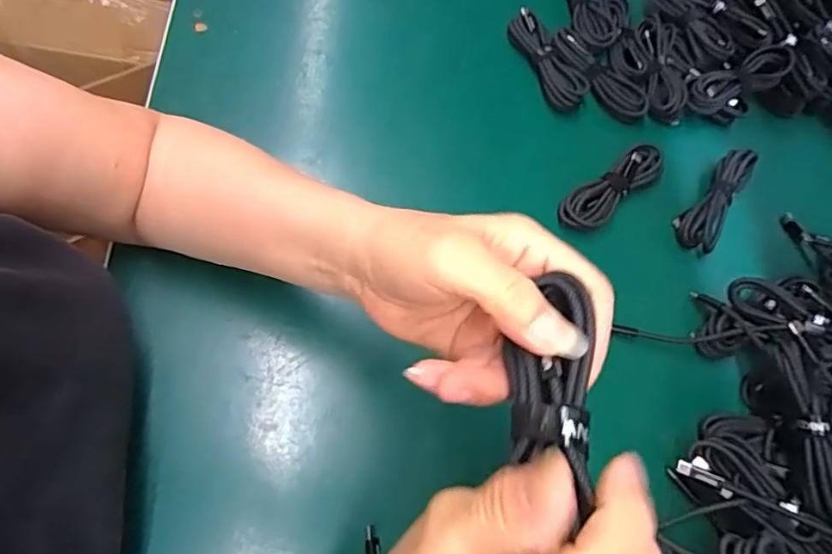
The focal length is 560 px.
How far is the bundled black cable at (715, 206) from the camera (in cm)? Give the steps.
Edges: (737, 149), (685, 250)
True size ≈ 9.6 cm
Apparent size = √((737 - 685)² + (250 - 149)²) = 114 px
Depth = focal length · true size / apparent size = 560 · 9.6 / 114 = 47.2 cm
